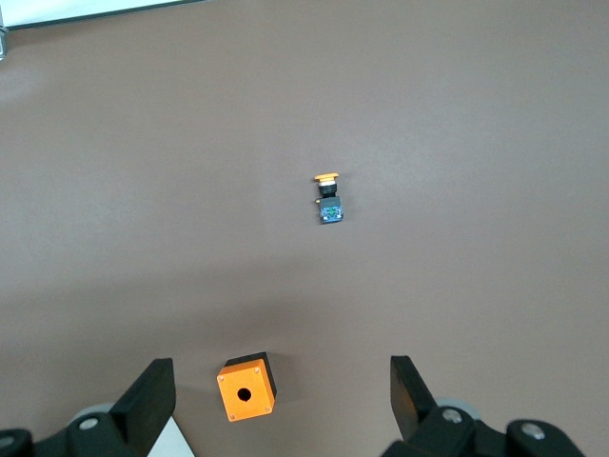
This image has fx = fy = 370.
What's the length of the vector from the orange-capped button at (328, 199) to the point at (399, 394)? 46.1cm.
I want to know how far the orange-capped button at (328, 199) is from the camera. 58.4cm.
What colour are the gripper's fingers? black
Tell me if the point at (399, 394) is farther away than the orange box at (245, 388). No.
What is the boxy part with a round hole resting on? a plain greyish-brown surface
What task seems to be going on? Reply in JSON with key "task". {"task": "picking up or assembling small parts on a table"}
